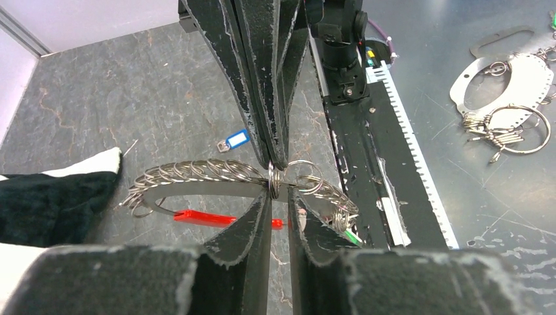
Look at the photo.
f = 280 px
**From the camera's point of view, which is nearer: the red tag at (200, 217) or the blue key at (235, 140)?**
The red tag.

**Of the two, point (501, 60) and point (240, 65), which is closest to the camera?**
Point (240, 65).

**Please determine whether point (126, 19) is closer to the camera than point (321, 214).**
No.

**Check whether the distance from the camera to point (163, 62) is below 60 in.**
Yes.

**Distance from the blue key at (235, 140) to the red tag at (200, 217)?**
Approx. 13.1 in.

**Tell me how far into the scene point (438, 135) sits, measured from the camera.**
Approx. 17.7 in.

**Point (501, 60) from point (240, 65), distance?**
Approx. 22.1 in.

